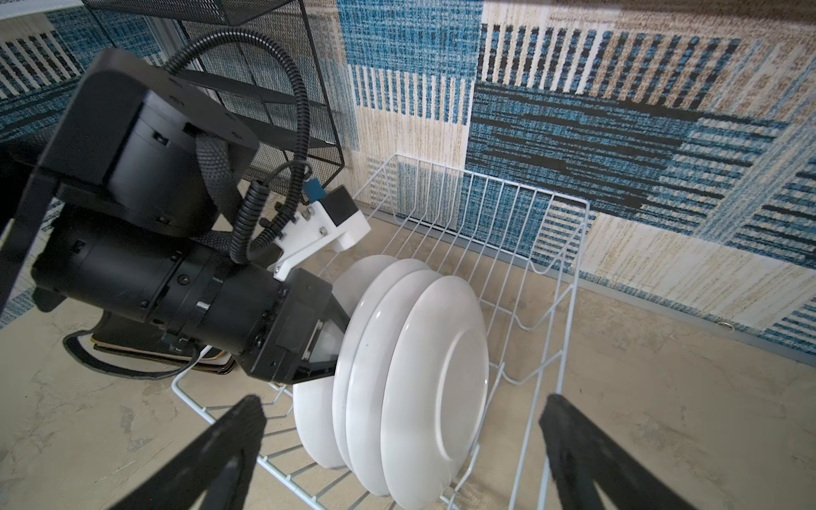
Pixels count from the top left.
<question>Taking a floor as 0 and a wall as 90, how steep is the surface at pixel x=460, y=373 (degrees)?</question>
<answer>68</answer>
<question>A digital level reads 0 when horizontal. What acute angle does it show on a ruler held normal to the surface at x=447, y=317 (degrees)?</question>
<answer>45</answer>
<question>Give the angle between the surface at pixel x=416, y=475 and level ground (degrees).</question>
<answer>63</answer>
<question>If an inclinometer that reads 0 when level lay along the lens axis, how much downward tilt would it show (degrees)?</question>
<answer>48</answer>
